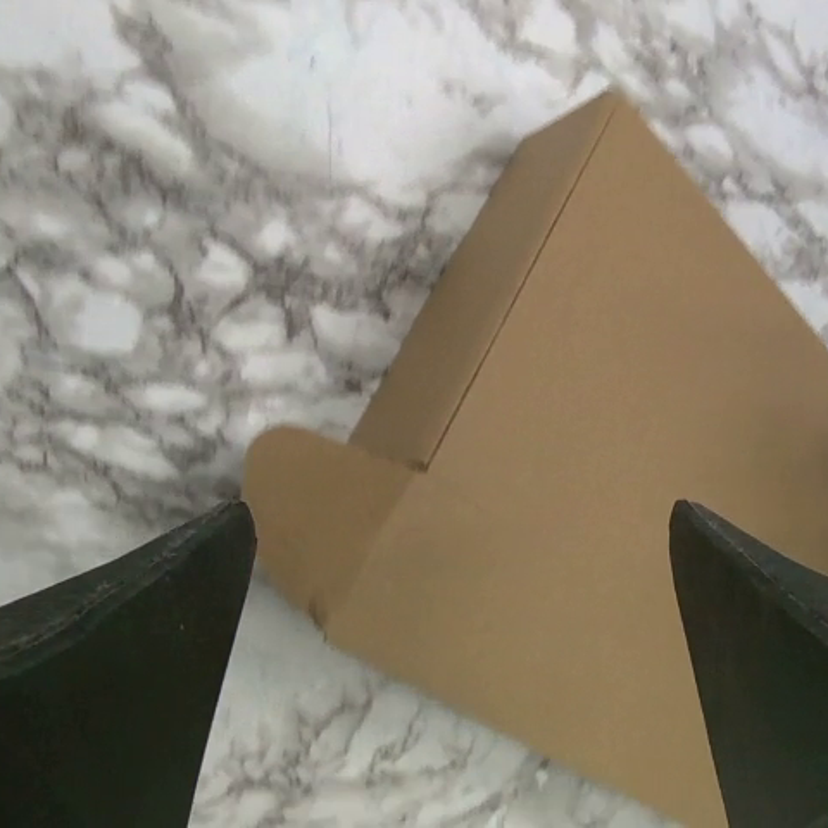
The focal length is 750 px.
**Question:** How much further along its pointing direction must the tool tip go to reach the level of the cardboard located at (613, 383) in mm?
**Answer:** About 117 mm along the axis.

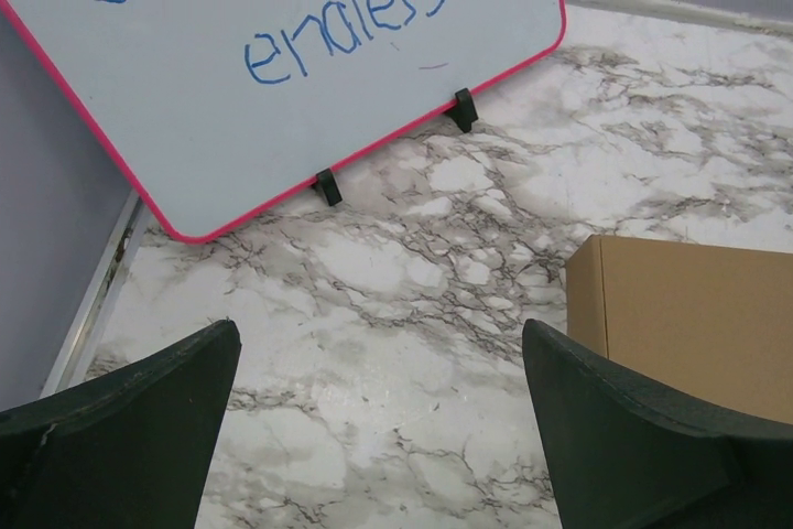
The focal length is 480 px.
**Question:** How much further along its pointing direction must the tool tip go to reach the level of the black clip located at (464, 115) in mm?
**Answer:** About 315 mm along the axis.

